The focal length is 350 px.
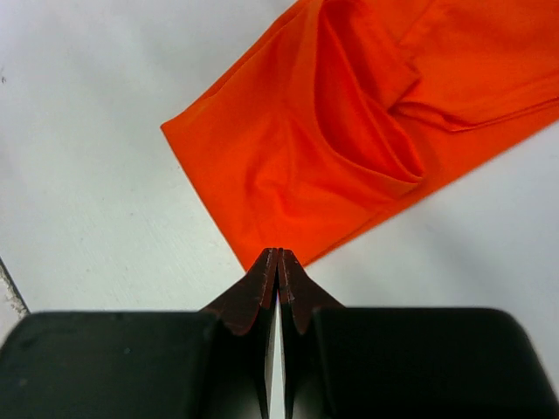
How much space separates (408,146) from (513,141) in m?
0.077

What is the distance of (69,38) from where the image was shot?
1.217 feet

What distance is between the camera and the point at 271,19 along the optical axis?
1.004 feet

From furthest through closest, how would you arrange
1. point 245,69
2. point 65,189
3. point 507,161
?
1. point 65,189
2. point 245,69
3. point 507,161

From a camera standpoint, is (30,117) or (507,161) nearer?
(507,161)

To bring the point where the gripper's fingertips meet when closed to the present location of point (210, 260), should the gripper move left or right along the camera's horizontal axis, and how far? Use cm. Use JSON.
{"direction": "left", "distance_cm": 6.5}

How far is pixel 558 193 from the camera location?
0.255 metres

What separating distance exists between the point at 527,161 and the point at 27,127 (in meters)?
0.503

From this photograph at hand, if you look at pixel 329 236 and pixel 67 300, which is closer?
pixel 329 236

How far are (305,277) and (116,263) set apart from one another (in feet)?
1.062

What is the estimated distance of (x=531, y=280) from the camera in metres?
0.263

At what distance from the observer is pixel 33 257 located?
405 millimetres

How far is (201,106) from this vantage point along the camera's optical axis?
12.45 inches

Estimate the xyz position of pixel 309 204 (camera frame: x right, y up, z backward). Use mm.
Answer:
(29, 3, -301)

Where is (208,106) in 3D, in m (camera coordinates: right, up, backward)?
(-0.062, 0.092, -0.312)

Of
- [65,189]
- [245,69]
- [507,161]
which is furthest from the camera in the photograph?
[65,189]

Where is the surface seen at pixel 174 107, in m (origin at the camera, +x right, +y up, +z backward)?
(-0.101, 0.099, -0.340)

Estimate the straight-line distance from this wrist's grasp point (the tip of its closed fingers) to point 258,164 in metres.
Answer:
0.170

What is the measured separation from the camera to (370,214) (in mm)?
288

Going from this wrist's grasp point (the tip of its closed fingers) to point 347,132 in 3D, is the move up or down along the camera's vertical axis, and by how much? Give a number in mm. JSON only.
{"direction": "up", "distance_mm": 83}

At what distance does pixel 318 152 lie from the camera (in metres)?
0.294

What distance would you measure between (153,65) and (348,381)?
37.4 centimetres

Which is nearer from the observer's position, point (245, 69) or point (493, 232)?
point (493, 232)

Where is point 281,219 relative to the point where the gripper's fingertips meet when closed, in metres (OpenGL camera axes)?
(0.005, 0.011, -0.159)

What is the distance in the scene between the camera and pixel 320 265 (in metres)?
0.309

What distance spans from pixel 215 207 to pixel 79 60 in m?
0.227
